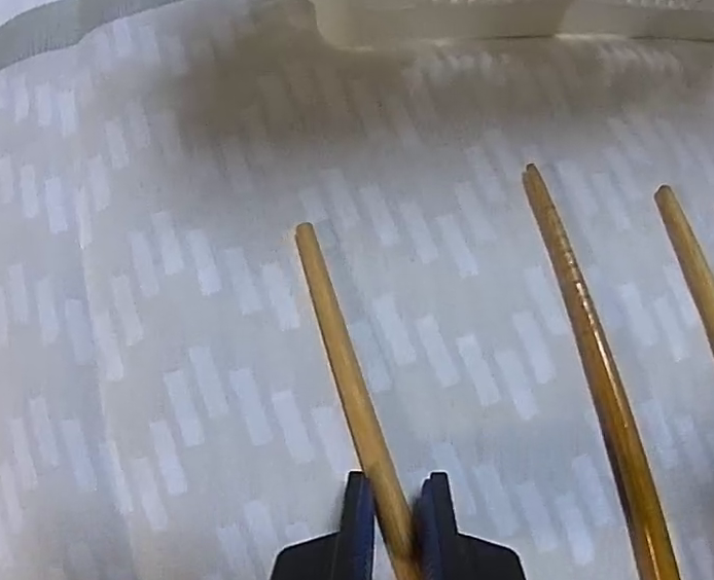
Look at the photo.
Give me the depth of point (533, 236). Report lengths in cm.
14.6 cm
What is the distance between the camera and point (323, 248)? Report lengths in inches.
5.7 in
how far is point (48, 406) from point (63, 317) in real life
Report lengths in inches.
0.8 in
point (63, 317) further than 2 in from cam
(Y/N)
Y
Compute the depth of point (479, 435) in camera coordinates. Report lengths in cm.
13.1 cm
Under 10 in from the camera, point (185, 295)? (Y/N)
Y
